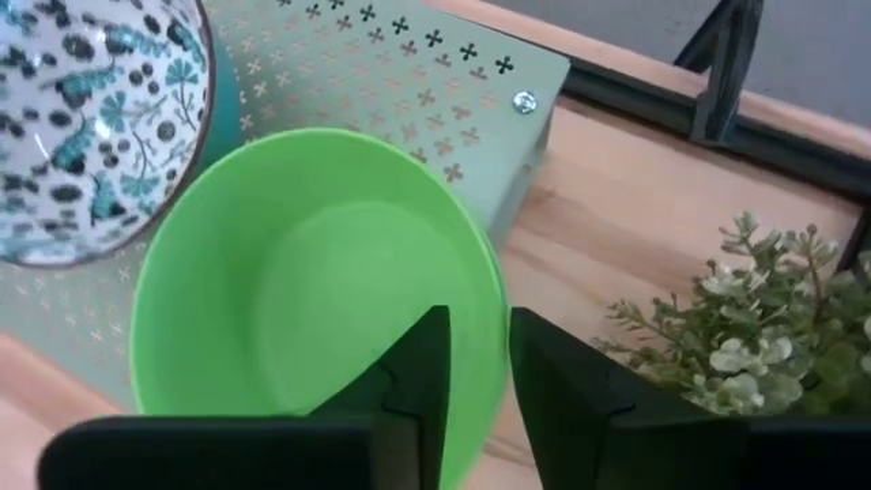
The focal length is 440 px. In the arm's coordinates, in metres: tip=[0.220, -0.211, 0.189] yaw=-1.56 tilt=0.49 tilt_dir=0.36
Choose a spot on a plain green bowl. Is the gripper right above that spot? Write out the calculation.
Plain green bowl: at (319, 240)
Going straight down, the gripper lands at: (483, 321)
Error right in the image ≈ -0.060 m
Error up in the image ≈ 0.027 m
Image right, in the arm's axes = (cos(yaw), sin(yaw)) = (cos(-1.56), sin(-1.56)) = (0.011, -1.000)
Image up, in the arm's axes = (-sin(yaw), cos(yaw)) = (1.000, 0.011)
Move = error right × image right + error up × image up = -0.060 × (0.011, -1.000) + 0.027 × (1.000, 0.011) = (0.026, 0.060) m
Target = tip + move = (0.220, -0.211) + (0.026, 0.060) = (0.246, -0.151) m
Distance to move = √(0.026² + 0.060²) = 0.065 m
Lined up (within 0.02 m)? 0.065 ≥ 0.02, so no
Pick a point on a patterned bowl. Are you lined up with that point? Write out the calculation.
Patterned bowl: at (106, 60)
Going straight down, the gripper lands at: (483, 321)
Error right in the image ≈ -0.157 m
Error up in the image ≈ 0.104 m
Image right, in the arm's axes = (cos(yaw), sin(yaw)) = (cos(-1.56), sin(-1.56)) = (0.011, -1.000)
Image up, in the arm's axes = (-sin(yaw), cos(yaw)) = (1.000, 0.011)
Move = error right × image right + error up × image up = -0.157 × (0.011, -1.000) + 0.104 × (1.000, 0.011) = (0.102, 0.158) m
Target = tip + move = (0.220, -0.211) + (0.102, 0.158) = (0.322, -0.053) m
Distance to move = √(0.102² + 0.158²) = 0.188 m
Lined up (within 0.02 m)? 0.188 ≥ 0.02, so no
